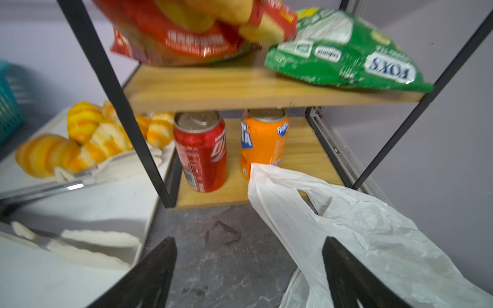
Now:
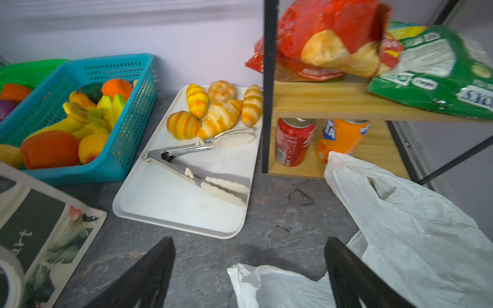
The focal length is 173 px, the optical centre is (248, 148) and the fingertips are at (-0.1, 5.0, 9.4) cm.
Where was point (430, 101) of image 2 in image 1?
[338, 76]
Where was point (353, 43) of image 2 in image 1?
out of view
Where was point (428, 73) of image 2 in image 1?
[328, 40]
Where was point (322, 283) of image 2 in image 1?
out of view
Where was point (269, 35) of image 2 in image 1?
out of view
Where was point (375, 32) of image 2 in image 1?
out of view
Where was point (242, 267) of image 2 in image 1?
out of view
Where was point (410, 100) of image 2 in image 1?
[316, 76]
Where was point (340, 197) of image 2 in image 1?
[268, 223]
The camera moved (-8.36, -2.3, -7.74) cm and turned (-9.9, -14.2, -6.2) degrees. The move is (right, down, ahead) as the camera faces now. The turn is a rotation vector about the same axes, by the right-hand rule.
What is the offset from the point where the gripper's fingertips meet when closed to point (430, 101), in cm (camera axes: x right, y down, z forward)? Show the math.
Match in image 1: (338, 76)
Lens distortion: small
With the camera's turn undone = (338, 76) rotated by (9.9, 14.2, 6.2) degrees = (429, 34)
Shift in y = 34 - 101 = -67 px
Pixels from centre = 34 - 148 = -114 px
Depth = (focal length × move down - pixels from centre × move ahead) / shift = (173 × (-2.3) - (-114) × (-7.74)) / (-67) = (-397.9 - 882.36) / (-67) = -1280.26 / (-67) = 19.1 cm
Right of the camera ≈ 20.1 cm
Down from the camera ≈ -4.8 cm
From the fingertips = (right, down, depth) - fingertips = (20.1, -4.8, 19.1) - (-0.1, 5.0, 9.4) = (20.2, -9.8, 9.7) cm
Between the fingers? no
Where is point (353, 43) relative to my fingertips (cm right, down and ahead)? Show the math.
Match in image 1: out of view, so can't triangulate
Depth by eye ≈ 12.6 cm
Right of the camera ≈ 7.6 cm
Down from the camera ≈ -7.1 cm
From the fingertips = (right, down, depth) - fingertips = (7.6, -7.1, 12.6) - (-0.1, 5.0, 9.4) = (7.7, -12.1, 3.2) cm
Between the fingers? no
